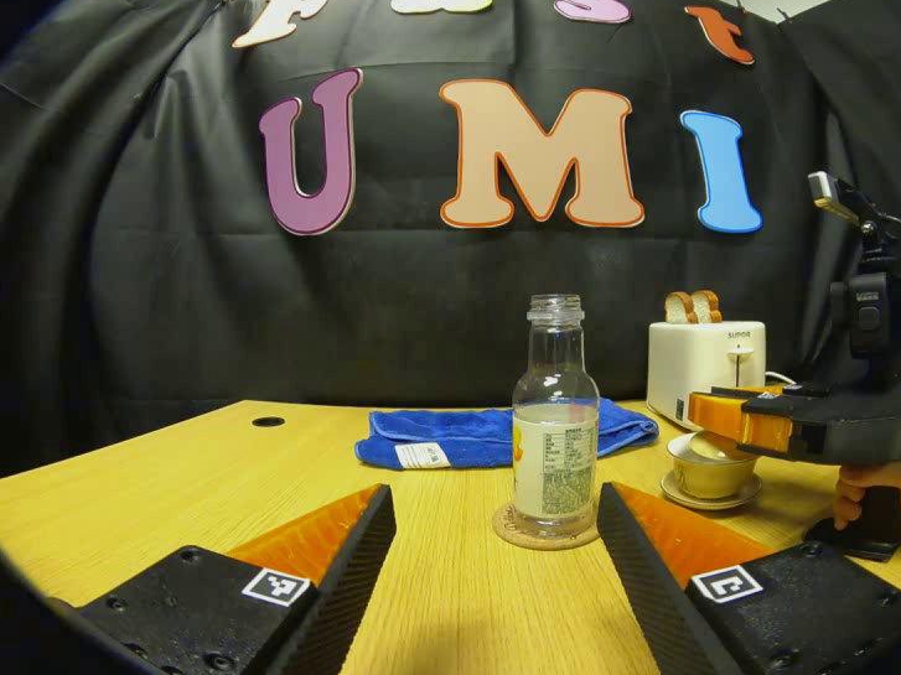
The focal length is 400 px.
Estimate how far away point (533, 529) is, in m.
0.25
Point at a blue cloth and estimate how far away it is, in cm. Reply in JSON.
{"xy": [471, 432], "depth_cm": 49.3}
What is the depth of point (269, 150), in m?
0.60
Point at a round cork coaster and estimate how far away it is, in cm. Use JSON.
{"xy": [503, 523], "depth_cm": 27.8}
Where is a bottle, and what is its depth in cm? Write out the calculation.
Position in the image: (553, 395)
Edges: (513, 416), (597, 416)
Size in pixels = 597 − 513 = 84 px
Physical size ≈ 5.3 cm
Distance = focal length × physical size / size in pixels = 400 × 5.3 / 84 = 25.2 cm
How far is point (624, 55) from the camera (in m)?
0.62
